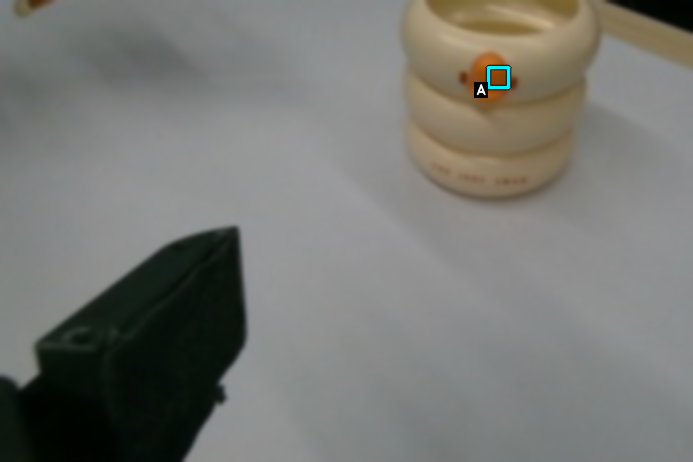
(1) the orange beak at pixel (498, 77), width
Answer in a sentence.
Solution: In reality, the orange beak at pixel (498, 77) is 1.8 centimetres wide.
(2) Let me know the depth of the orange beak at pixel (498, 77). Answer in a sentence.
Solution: Seen from the camera, the orange beak at pixel (498, 77) lies at a depth of 23.3 centimetres.
